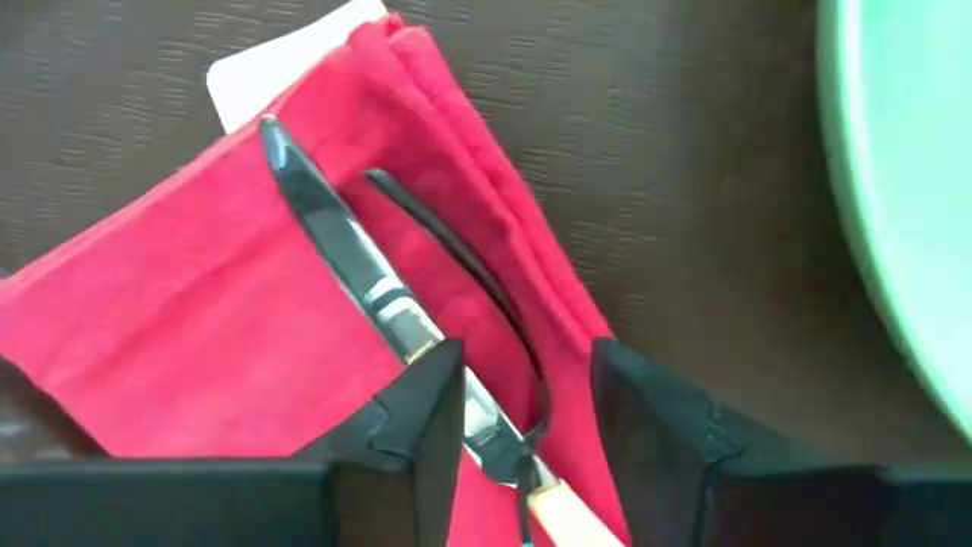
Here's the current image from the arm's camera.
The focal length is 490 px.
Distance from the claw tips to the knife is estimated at 4.0 centimeters.
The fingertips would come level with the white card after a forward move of 3.0 centimeters.
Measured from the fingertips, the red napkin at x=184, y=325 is 8.1 centimeters away.
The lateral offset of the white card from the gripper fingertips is 6.7 centimeters left.
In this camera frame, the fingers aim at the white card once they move up.
